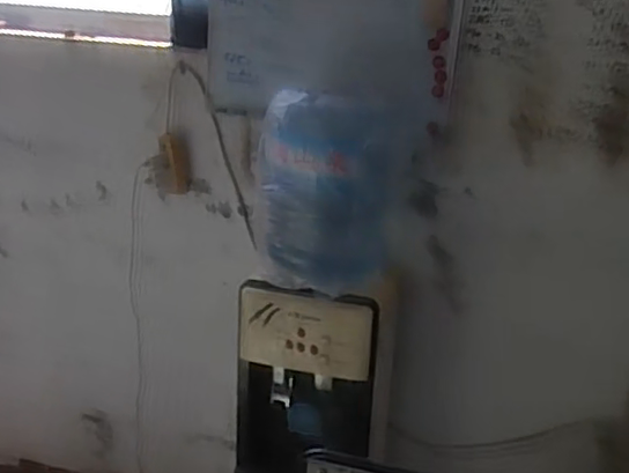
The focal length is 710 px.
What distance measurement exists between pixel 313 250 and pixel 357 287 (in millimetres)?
119

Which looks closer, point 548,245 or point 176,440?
point 548,245

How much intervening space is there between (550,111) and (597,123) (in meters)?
0.102

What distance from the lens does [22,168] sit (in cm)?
206.2

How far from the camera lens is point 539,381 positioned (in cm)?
171.8

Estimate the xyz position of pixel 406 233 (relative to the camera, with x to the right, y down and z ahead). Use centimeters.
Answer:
(22.4, -0.9, 173.6)

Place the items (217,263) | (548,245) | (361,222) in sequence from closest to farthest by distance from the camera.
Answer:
1. (361,222)
2. (548,245)
3. (217,263)

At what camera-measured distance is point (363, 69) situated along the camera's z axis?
5.462ft

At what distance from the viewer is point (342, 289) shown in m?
1.486

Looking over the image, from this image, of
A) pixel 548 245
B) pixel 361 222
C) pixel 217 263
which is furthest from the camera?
pixel 217 263

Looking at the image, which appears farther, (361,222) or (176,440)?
(176,440)

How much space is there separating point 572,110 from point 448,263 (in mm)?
458

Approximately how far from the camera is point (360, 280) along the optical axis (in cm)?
148.5

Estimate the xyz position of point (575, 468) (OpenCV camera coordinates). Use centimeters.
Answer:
(62.5, 55.7, 171.1)

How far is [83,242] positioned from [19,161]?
29.2 cm

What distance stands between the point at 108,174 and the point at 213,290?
0.439m

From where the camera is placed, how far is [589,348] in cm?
165.2

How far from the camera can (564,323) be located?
5.465ft

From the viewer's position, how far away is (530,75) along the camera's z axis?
5.135 feet

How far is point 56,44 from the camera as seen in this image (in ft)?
6.323

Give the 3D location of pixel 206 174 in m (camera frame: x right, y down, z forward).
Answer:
(-0.282, -0.164, 1.876)

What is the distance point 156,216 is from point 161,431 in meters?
0.602

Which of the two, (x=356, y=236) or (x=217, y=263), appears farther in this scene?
(x=217, y=263)
